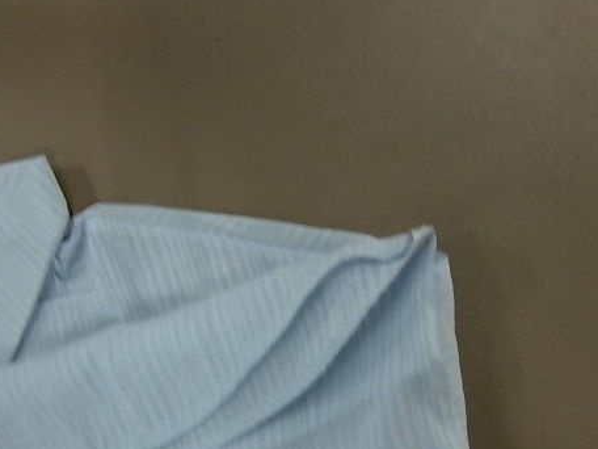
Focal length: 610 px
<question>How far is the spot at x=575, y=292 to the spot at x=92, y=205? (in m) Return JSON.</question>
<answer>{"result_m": 0.24}</answer>
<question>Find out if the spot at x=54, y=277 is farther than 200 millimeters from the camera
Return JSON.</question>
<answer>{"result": true}</answer>
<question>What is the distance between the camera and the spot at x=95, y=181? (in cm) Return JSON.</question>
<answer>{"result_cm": 32}</answer>
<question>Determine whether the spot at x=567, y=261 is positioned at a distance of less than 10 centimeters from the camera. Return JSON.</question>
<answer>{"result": false}</answer>
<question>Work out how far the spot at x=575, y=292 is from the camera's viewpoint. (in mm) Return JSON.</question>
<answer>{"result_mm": 253}</answer>
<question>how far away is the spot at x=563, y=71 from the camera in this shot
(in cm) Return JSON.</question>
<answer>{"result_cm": 27}</answer>
